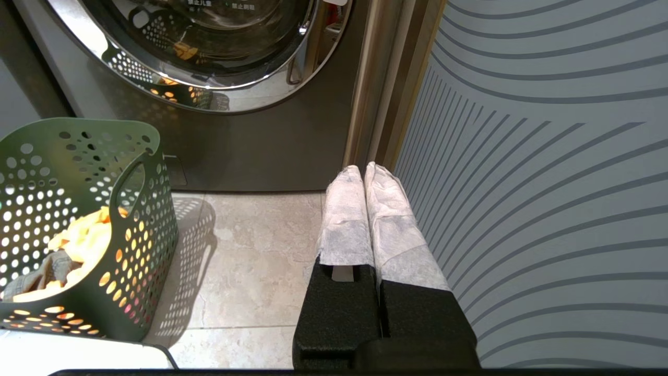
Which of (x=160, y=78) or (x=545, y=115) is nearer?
(x=545, y=115)

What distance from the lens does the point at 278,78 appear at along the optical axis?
68.9cm

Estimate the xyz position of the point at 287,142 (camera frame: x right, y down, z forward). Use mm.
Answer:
(-110, -108, 825)

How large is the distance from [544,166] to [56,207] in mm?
875

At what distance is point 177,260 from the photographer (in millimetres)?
799

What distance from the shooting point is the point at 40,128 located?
0.646m

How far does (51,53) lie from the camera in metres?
0.661

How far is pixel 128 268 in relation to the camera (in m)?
0.559

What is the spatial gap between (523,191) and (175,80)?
66.0 centimetres

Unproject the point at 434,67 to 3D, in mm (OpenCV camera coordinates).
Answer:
(98, -116, 327)

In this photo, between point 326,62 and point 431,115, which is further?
point 326,62

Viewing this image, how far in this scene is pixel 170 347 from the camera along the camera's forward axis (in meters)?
0.671

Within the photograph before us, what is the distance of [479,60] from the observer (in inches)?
10.28

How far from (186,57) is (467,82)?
1.902 ft

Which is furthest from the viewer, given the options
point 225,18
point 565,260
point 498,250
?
point 225,18

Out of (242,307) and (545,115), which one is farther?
(242,307)

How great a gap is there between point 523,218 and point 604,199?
0.185ft

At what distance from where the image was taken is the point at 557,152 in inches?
8.12

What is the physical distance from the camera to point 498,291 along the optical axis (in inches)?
10.76

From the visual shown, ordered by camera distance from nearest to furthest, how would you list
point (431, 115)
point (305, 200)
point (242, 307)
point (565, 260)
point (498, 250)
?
point (565, 260)
point (498, 250)
point (431, 115)
point (242, 307)
point (305, 200)

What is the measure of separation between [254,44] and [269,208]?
1.428 feet

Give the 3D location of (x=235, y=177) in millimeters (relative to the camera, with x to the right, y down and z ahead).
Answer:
(-259, -25, 901)

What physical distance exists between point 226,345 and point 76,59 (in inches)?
25.08
